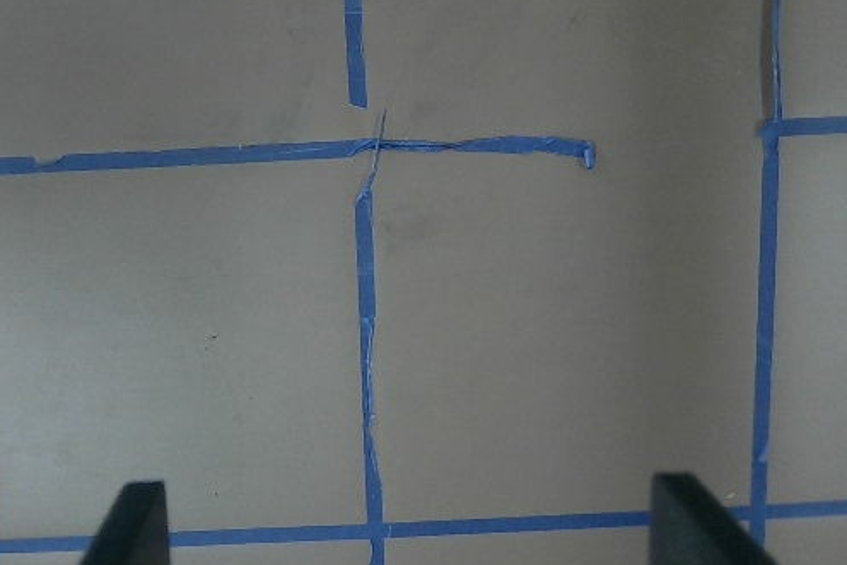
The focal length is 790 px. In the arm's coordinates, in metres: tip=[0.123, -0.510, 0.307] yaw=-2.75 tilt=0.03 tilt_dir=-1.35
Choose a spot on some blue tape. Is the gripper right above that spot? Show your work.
Blue tape: pixel (359, 96)
Going straight down, the gripper lands at: (368, 266)
Gap right in the image: about -0.004 m
Gap up in the image: about 0.101 m
Image right, in the arm's axes = (cos(yaw), sin(yaw)) = (cos(-2.75), sin(-2.75)) = (-0.924, -0.382)
Image up, in the arm's axes = (-sin(yaw), cos(yaw)) = (0.382, -0.924)
Move = gap right * image right + gap up * image up = -0.004 * (-0.924, -0.382) + 0.101 * (0.382, -0.924) = (0.042, -0.092) m
Goal = tip + move = (0.123, -0.510) + (0.042, -0.092) = (0.165, -0.602) m
Distance to move = sqrt(0.042^2 + (-0.092)^2) = 0.101 m
Lined up (within 0.02 m)? 0.101 >= 0.02, so no
